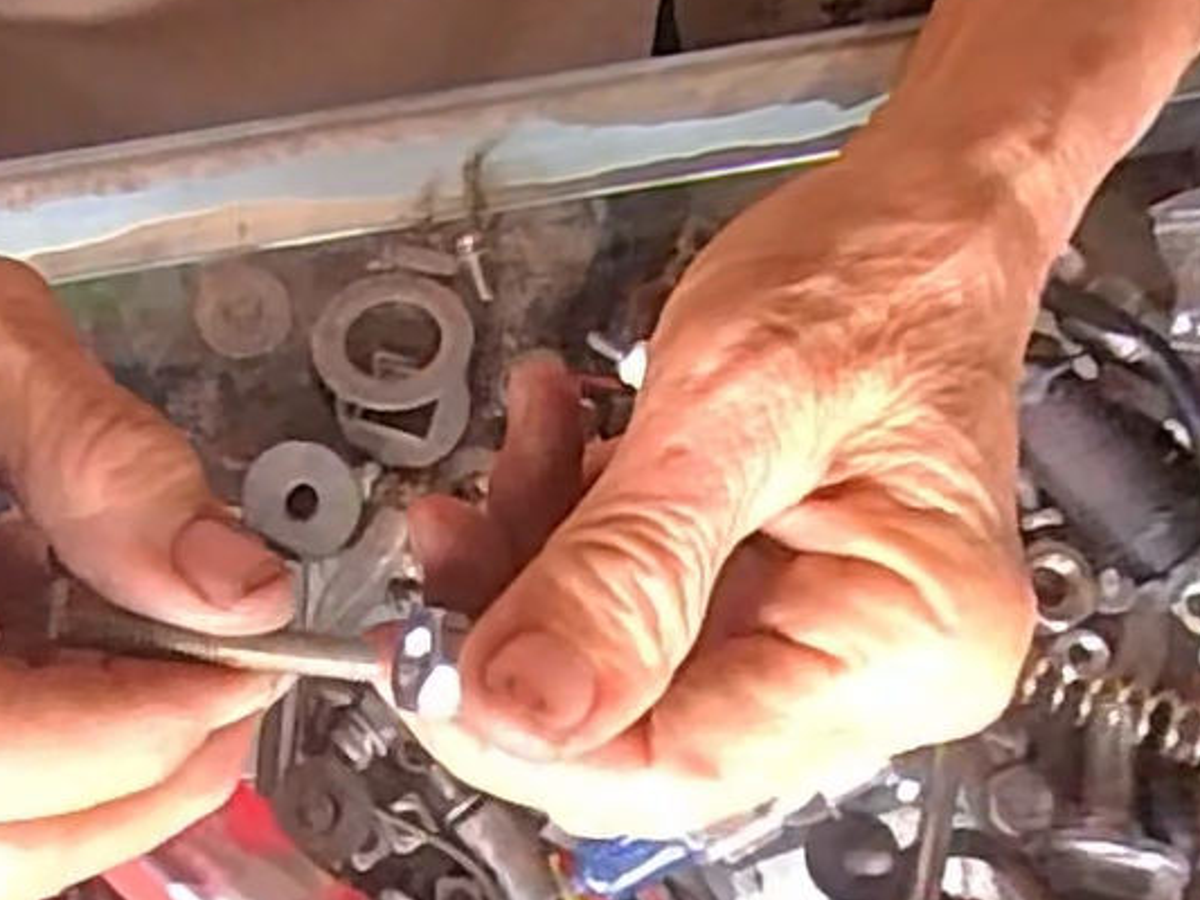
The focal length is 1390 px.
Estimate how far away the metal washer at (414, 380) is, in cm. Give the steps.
Opposite edges: (310, 342), (474, 342)
Actual span ≈ 3.4 cm
Span in pixels = 474 - 310 = 164 px
Depth = focal length * actual span / span in pixels = 1390 * 3.4 / 164 = 28.8 cm
